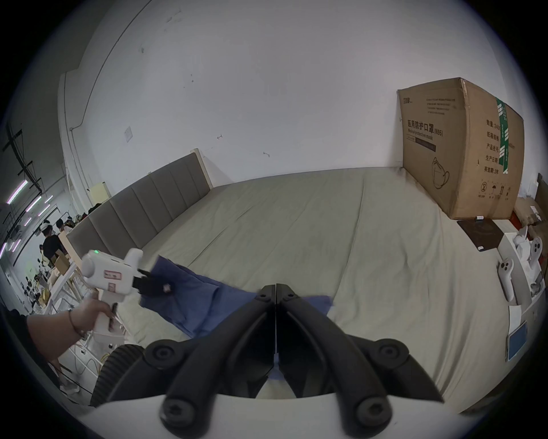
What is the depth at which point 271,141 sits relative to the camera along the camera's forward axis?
101.6 centimetres

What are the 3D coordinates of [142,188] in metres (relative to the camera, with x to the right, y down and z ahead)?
(-0.800, -0.190, 0.765)

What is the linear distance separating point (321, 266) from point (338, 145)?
0.824m

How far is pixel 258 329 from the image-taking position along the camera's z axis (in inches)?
2.72

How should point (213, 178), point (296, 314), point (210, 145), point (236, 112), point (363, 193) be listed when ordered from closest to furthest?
point (296, 314) → point (363, 193) → point (236, 112) → point (210, 145) → point (213, 178)

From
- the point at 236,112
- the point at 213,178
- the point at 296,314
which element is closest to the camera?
the point at 296,314

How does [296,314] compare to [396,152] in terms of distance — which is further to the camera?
[396,152]

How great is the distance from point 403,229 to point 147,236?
1240mm

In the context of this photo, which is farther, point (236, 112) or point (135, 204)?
point (236, 112)

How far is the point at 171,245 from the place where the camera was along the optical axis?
670 mm

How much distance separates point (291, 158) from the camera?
41.15 inches

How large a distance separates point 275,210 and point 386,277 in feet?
1.627

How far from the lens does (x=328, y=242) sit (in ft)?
1.487

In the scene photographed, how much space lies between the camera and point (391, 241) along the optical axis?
382mm

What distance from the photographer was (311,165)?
3.376 ft

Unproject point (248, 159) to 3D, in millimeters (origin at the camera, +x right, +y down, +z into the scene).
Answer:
(-189, -450, 1140)

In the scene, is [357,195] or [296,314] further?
[357,195]

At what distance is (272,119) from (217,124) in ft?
1.420

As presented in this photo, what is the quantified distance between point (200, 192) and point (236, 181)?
314 mm

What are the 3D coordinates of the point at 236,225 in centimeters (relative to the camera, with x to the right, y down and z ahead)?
(-15.8, 2.5, 66.9)

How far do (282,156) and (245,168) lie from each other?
31.5 centimetres

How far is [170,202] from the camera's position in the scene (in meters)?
0.963

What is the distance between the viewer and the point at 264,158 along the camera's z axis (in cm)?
110.2
